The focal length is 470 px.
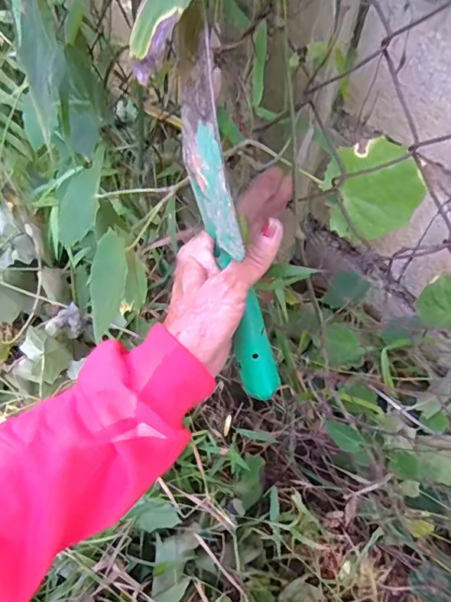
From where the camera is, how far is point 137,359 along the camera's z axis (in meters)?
0.269

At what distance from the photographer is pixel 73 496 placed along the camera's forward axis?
257 millimetres

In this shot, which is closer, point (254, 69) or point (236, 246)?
point (236, 246)

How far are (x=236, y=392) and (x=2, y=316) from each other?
1.262 ft

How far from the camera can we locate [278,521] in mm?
653

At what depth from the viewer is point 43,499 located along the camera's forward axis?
0.246 metres

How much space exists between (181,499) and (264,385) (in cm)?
33.3

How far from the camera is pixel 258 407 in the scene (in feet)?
2.376

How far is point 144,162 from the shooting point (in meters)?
0.433

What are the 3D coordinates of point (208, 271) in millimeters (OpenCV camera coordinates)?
(-11, -17, 286)

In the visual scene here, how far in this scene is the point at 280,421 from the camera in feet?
2.318

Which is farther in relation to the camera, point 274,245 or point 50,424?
point 274,245

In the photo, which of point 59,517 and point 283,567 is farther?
point 283,567

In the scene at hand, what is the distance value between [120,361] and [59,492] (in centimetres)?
8.2

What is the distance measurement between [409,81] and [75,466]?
701 mm

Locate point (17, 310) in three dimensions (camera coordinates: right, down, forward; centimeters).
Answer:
(-33.0, 1.7, 71.7)

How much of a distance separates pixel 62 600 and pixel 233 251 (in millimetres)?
506

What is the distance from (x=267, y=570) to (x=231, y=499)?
0.123 meters

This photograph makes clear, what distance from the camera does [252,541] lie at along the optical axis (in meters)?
0.677

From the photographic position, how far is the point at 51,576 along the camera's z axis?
54.0cm

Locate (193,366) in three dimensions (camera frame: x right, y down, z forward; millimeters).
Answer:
(-19, 39, 269)

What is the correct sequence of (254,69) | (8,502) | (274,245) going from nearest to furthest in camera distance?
(8,502)
(274,245)
(254,69)

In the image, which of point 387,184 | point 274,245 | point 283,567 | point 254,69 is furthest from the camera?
point 283,567
